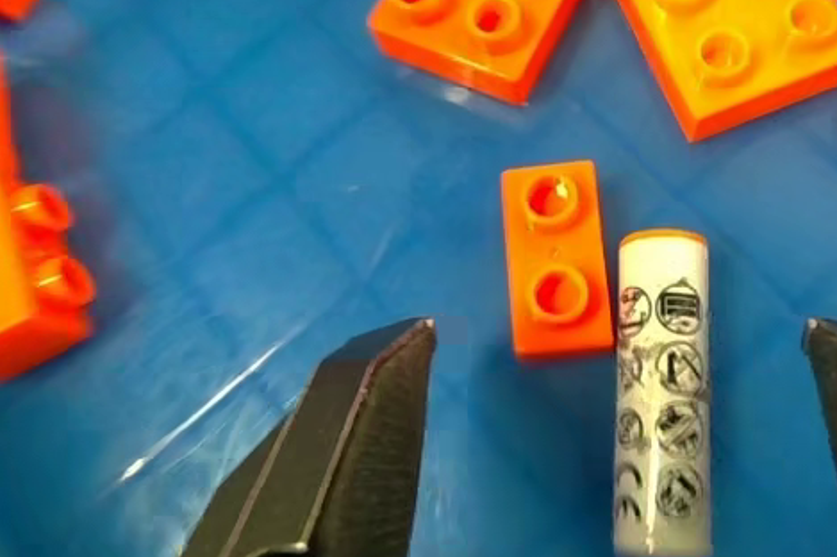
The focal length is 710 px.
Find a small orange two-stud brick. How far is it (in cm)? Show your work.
Location: (557, 257)
Opposite edges: (546, 165), (565, 355)
Apparent span = sqrt((565 - 546)^2 + (355 - 165)^2) = 191 px
Physical span ≈ 3.3 cm
Depth = focal length * physical span / apparent span = 710 * 3.3 / 191 = 12.3 cm
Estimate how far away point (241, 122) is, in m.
0.140
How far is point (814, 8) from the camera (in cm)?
12.2
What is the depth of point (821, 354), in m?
0.093
